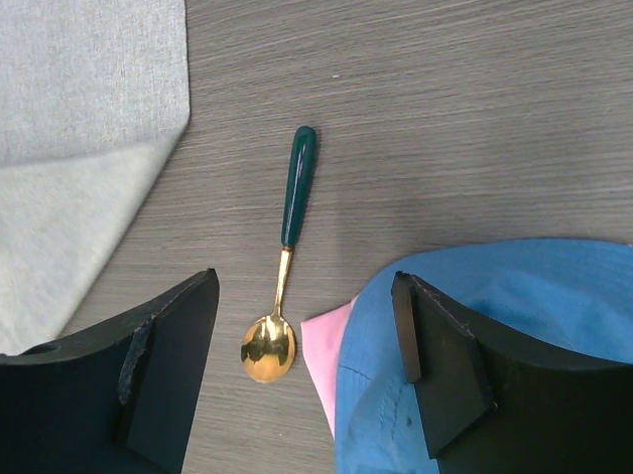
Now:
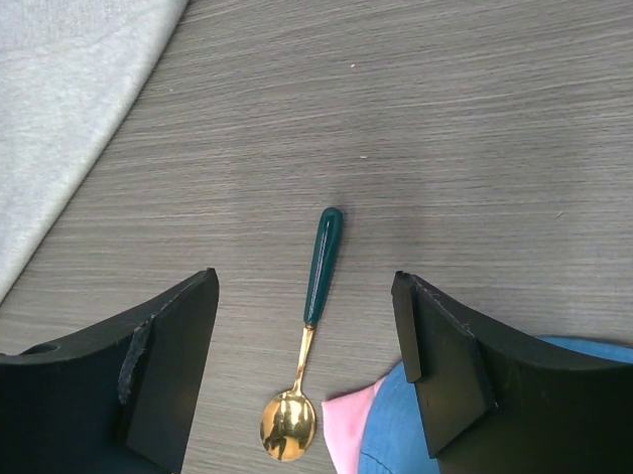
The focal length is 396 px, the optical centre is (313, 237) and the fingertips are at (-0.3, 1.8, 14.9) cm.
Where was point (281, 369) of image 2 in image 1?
[262, 295]
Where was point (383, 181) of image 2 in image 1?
[356, 99]
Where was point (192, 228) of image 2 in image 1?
[172, 163]
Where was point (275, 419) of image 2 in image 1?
[255, 341]
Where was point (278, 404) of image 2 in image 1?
[258, 326]
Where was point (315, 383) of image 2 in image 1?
[295, 306]
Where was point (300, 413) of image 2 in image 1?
[279, 333]
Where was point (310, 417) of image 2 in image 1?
[289, 337]
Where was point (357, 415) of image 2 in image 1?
[334, 329]
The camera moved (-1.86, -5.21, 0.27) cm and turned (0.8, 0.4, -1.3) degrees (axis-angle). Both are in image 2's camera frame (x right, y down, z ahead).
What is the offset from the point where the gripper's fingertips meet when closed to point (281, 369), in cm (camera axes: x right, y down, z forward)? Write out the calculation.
In image 1: (262, 295)
Lens distortion: small
Without the rotation = (262, 295) rotated by (-0.8, -0.4, 1.3) degrees = (258, 300)
Parallax in y = 300 - 369 = -69 px
Pixels from centre = 300 - 237 = 63 px
Depth = (focal length × move down - pixels from centre × move ahead) / parallax = (396 × (-5.21) - 63 × 0.27) / (-69) = (-2063.16 - 17.01) / (-69) = -2080.17 / (-69) = 30.1 cm
Right of the camera ≈ -2.4 cm
Down from the camera ≈ 10.2 cm
From the fingertips = (right, down, depth) - fingertips = (-2.4, 10.2, 30.1) - (-0.3, 1.8, 14.9) = (-2.1, 8.4, 15.2) cm
Would the fingertips close on that exact spot? no
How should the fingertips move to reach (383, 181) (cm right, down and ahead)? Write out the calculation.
In image 1: (356, 99)
Lens distortion: small
Without the rotation = (356, 99) rotated by (-0.8, -0.4, 1.3) degrees = (356, 106)
Parallax in y = 106 - 181 = -75 px
Pixels from centre = 106 - 237 = -131 px
Depth = (focal length × move down - pixels from centre × move ahead) / parallax = (396 × (-5.21) - (-131) × 0.27) / (-75) = (-2063.16 - (-35.37)) / (-75) = -2027.79 / (-75) = 27.0 cm
Right of the camera = (x - centre x) × depth / focal length = (383 - 313) × 27.0 / 396 = 4.8 cm
Down from the camera = (y - centre y) × depth / focal length = (181 - 237) × 27.0 / 396 = -3.8 cm
From the fingertips = (right, down, depth) - fingertips = (4.8, -3.8, 27.0) - (-0.3, 1.8, 14.9) = (5.1, -5.6, 12.1) cm
Would the fingertips close on that exact spot? no
